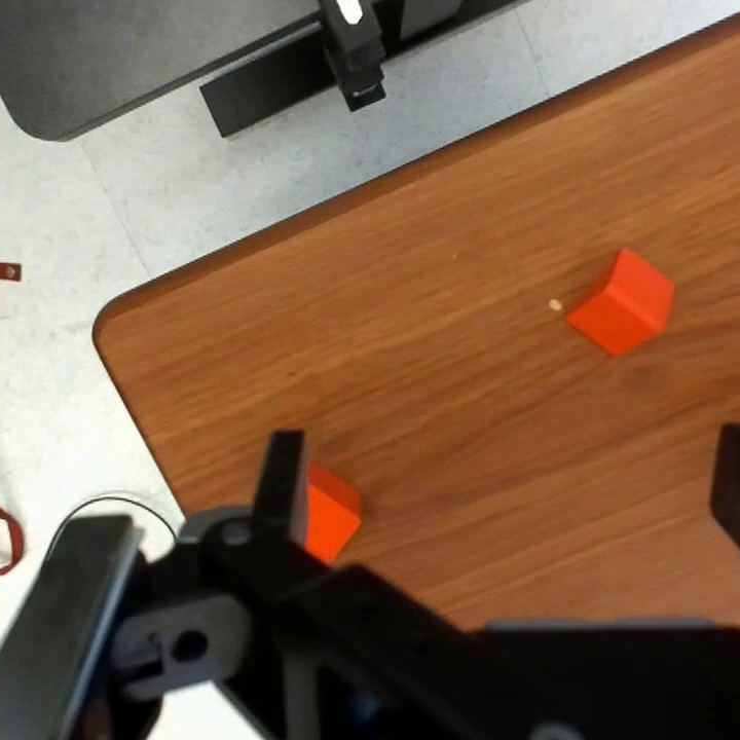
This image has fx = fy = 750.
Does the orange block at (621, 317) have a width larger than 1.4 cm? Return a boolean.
true
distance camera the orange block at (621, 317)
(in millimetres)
That's 307 mm.
